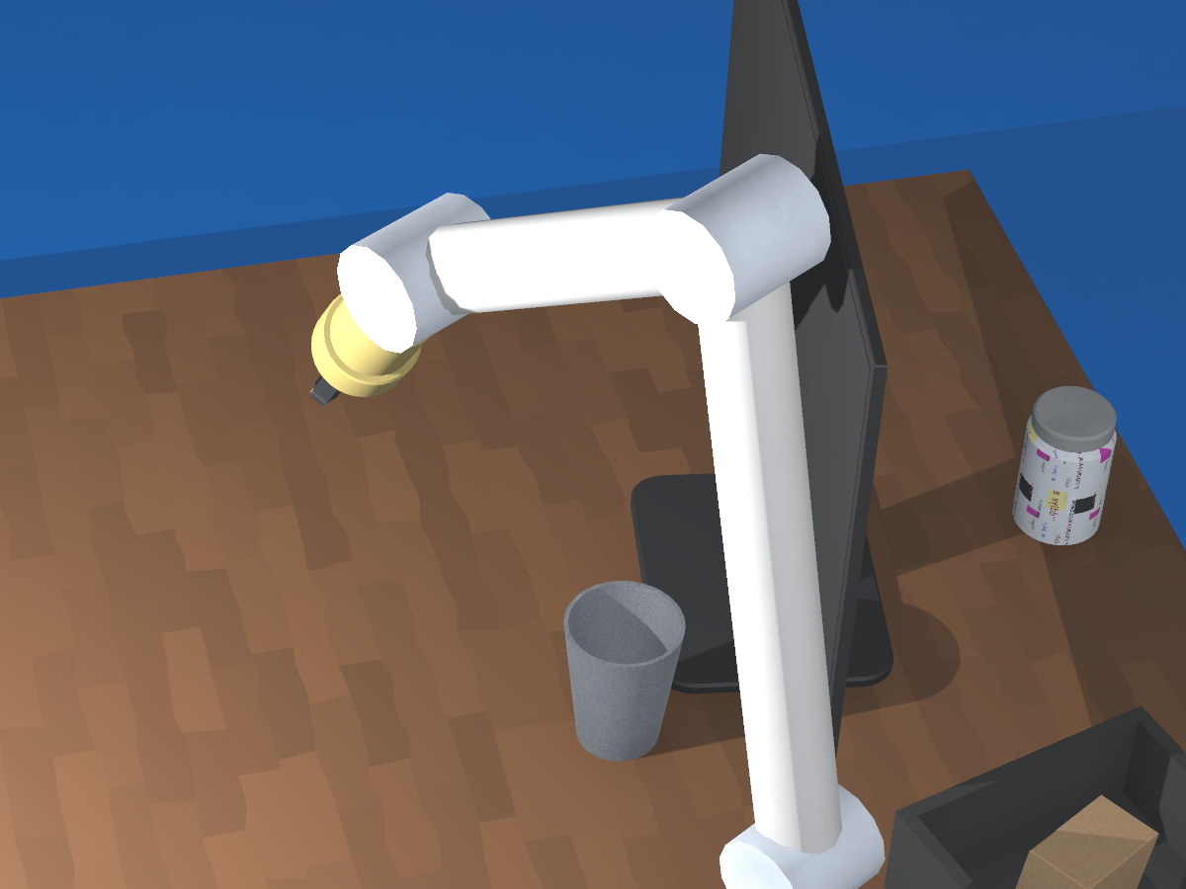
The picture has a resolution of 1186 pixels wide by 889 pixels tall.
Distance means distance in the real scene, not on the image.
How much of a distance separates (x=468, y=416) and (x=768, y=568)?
2.299 ft

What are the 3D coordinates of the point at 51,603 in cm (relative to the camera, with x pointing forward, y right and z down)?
(235.1, -38.7, 11.3)

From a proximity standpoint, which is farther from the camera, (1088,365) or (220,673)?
(1088,365)

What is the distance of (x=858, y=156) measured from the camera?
4249mm

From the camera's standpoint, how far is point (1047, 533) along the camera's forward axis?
2.424m

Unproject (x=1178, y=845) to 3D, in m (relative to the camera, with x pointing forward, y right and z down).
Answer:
(2.210, 0.393, 0.269)

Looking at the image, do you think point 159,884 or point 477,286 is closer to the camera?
point 477,286

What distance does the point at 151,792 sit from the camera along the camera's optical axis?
2221 millimetres

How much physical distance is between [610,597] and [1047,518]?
368mm

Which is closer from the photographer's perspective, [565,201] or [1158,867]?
[1158,867]

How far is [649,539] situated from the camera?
2410 mm

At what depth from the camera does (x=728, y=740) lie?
227.8 cm

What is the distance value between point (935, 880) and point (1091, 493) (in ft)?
1.315

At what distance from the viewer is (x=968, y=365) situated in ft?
8.484

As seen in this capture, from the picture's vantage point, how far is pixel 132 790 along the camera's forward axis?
222.2 cm

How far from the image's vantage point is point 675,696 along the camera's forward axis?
2307 mm

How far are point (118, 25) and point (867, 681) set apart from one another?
235.8 cm

